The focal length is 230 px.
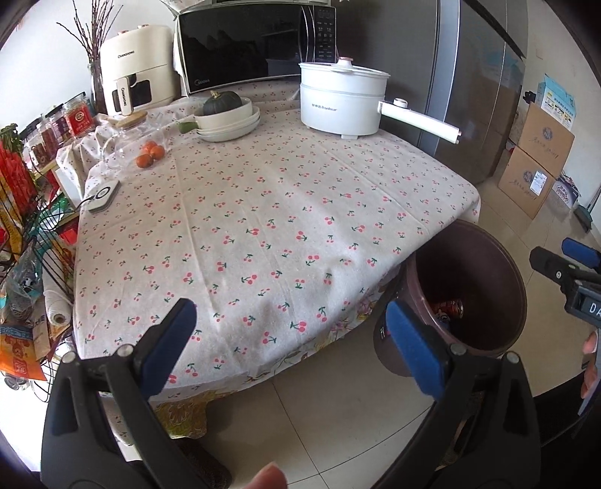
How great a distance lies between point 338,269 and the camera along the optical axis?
257 millimetres

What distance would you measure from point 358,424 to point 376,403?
64 millimetres

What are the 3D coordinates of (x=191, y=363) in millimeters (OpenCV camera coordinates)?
(-100, 129, 192)

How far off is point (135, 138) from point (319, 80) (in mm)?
455

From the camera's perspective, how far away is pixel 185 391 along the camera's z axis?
212 millimetres

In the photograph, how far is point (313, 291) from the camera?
0.803 ft

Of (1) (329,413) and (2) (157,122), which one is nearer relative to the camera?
(1) (329,413)

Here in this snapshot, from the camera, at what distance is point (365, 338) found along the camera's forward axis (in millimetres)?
497

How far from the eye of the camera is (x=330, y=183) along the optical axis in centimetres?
37.3

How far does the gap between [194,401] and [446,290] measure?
1.873ft

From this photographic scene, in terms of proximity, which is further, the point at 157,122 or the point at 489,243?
the point at 157,122

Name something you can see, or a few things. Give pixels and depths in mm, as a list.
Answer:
- can (453, 308): 400 mm

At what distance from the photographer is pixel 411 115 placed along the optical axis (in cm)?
42.8

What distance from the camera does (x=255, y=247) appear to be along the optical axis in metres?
0.292

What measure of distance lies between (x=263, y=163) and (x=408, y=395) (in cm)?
60.3

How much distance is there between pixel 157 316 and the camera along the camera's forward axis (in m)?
0.222

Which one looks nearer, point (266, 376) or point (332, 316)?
point (332, 316)

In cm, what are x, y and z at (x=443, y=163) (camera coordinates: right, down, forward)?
(50.5, -24.1, 61.3)
